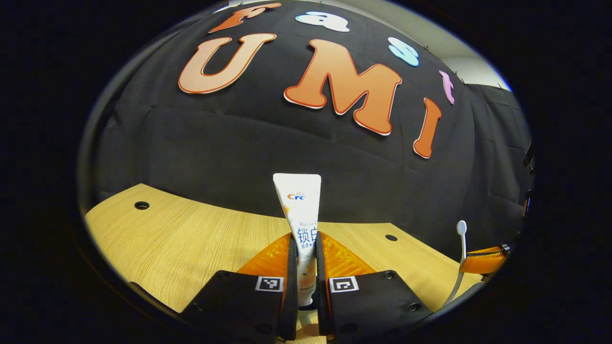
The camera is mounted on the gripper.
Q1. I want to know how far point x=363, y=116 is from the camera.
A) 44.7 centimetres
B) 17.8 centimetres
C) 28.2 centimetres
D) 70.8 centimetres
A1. A)

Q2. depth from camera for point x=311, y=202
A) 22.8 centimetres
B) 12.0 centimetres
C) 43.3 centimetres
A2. B)

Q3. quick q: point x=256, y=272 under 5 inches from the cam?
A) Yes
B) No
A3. A)

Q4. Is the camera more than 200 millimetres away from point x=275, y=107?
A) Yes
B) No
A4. A)

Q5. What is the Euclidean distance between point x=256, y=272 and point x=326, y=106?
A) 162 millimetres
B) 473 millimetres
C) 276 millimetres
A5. B)

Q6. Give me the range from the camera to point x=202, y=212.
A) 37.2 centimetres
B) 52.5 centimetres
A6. A)

